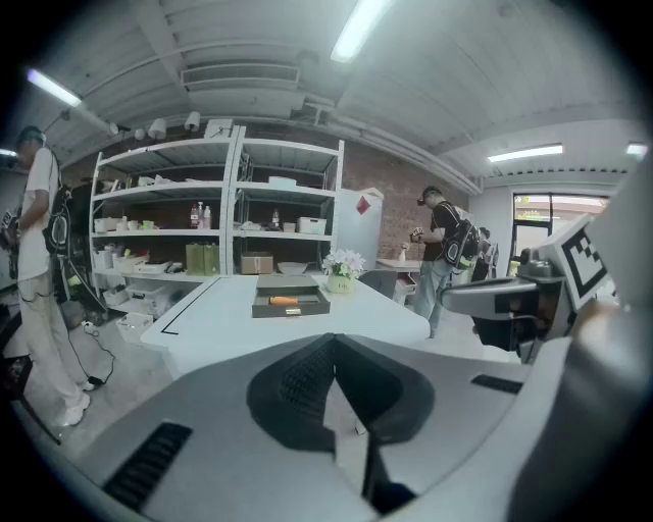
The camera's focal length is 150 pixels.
Q: Which object, pixel column 208, row 180 or the box @ column 289, row 309, has more distance to the camera?
[A] pixel column 208, row 180 [B] the box @ column 289, row 309
A: A
Q: what is distance between the box @ column 289, row 309 and pixel column 360, row 137
[A] 237 cm [B] 658 cm [C] 395 cm [D] 142 cm
A: A
Q: Please tell me the depth of pixel column 251, row 224 as seen from the camera.
[A] 134 cm [B] 238 cm [C] 750 cm [D] 423 cm
A: A
Q: Pixel column 247, row 290 is how far from the camera?
[A] 28 cm [B] 280 cm [C] 130 cm [D] 60 cm
A: D
Q: Tell me the distance from the viewpoint to pixel column 307, row 323.
[A] 41 cm [B] 19 cm
A: A
Q: From where this photo was taken, how far away is pixel column 355, row 121?
[A] 154 cm [B] 20 cm [C] 39 cm [D] 78 cm
A: A
